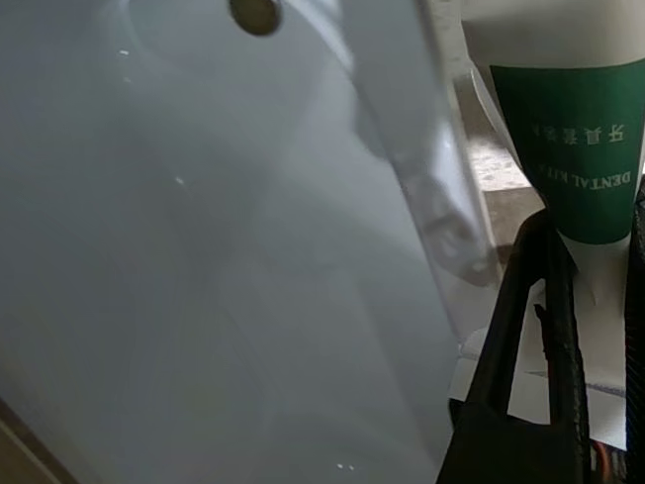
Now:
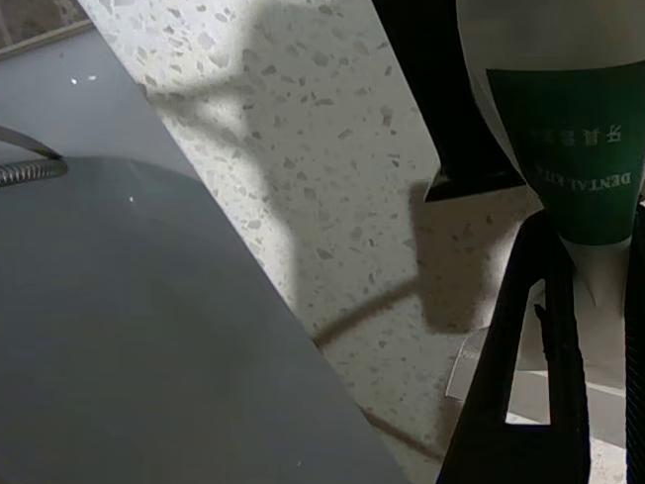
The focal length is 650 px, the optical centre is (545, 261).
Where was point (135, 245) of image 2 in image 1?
[130, 121]
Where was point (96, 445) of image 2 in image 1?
[69, 310]
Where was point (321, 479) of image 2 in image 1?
[282, 394]
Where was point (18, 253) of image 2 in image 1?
[16, 100]
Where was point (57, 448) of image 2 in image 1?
[31, 303]
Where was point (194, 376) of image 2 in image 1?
[171, 263]
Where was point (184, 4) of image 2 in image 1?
out of view
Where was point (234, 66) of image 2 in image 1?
out of view
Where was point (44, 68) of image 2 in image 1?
out of view
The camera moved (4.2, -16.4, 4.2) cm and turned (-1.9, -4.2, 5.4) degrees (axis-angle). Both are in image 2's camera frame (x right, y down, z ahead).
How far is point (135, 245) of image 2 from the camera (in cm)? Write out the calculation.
In image 1: (130, 121)
Lens distortion: small
Without the rotation = (130, 121) rotated by (1.9, 4.2, -5.4) degrees = (180, 141)
Disparity in y = 141 - 245 = -104 px
Pixels from centre = 141 - 261 = -120 px
Depth = (focal length * move down - pixels from centre * move ahead) / disparity = (650 * (-16.4) - (-120) * 4.2) / (-104) = (-10660 - (-504)) / (-104) = -10156 / (-104) = 97.7 cm
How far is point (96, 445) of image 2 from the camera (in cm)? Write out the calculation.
In image 1: (69, 310)
Lens distortion: small
Without the rotation = (69, 310) rotated by (1.9, 4.2, -5.4) degrees = (145, 327)
Disparity in y = 327 - 445 = -118 px
Pixels from centre = 327 - 261 = 66 px
Depth = (focal length * move down - pixels from centre * move ahead) / disparity = (650 * (-16.4) - 66 * 4.2) / (-118) = (-10660 - 277.2) / (-118) = -10937.2 / (-118) = 92.7 cm
